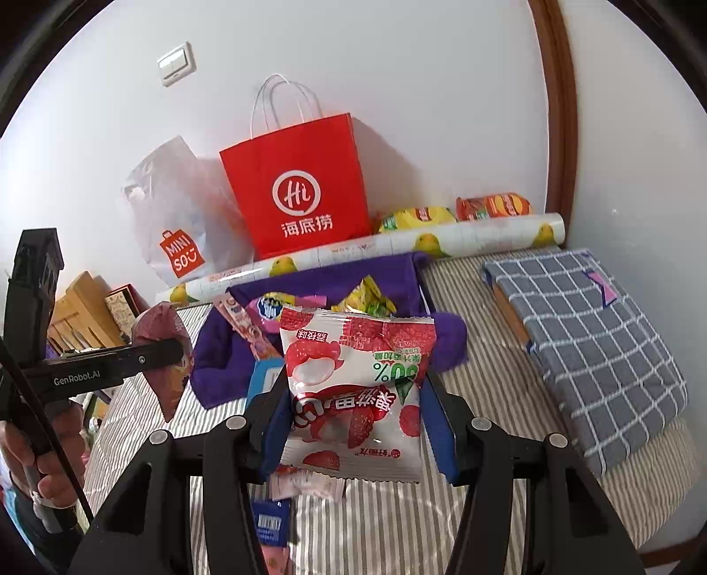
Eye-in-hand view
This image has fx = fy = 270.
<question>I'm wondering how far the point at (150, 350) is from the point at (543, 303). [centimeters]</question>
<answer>40.9 centimeters.</answer>
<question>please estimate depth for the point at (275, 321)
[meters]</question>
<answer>0.349 meters.</answer>
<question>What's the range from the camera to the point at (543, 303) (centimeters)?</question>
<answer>29.4 centimeters.</answer>
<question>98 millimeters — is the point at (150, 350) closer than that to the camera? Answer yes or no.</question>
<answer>No.</answer>
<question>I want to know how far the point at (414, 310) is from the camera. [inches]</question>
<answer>14.4 inches.</answer>
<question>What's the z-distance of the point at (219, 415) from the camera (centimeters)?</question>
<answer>29.3 centimeters.</answer>
